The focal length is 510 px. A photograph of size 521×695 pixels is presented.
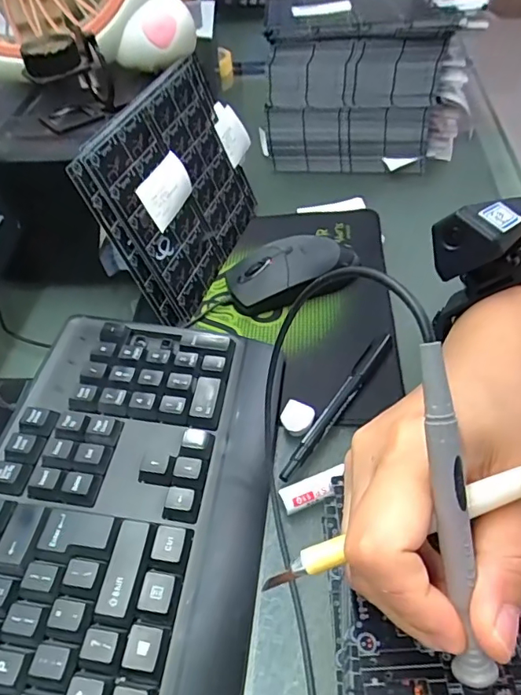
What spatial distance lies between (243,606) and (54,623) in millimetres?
90

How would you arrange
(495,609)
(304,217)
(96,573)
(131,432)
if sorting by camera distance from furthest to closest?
(304,217), (131,432), (96,573), (495,609)

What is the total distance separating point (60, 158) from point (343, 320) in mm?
246

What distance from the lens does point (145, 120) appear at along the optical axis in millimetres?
384

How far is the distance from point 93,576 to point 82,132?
316mm

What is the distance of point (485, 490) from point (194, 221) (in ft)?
1.085

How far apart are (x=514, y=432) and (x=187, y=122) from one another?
0.365m

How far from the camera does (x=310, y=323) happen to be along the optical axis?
1.343 ft

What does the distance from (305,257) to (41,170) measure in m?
0.212

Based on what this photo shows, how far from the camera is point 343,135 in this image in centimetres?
55.8

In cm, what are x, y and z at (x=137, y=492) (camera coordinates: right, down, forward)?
(-6.9, 8.2, 28.1)

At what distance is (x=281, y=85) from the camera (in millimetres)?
533

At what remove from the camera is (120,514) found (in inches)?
10.69

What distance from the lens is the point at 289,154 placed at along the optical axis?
0.577m

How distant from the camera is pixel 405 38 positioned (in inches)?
20.08

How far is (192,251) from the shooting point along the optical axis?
0.427 m

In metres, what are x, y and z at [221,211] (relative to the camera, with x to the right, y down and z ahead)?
(-0.037, -0.125, 0.471)

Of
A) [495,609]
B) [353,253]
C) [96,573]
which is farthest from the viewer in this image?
[353,253]

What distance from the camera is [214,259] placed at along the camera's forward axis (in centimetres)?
45.7

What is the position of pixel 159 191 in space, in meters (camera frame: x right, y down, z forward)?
(-0.077, -0.119, 0.388)

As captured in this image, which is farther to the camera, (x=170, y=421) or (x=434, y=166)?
(x=434, y=166)

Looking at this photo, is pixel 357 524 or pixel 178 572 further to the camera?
pixel 178 572

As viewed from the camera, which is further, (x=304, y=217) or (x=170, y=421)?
(x=304, y=217)
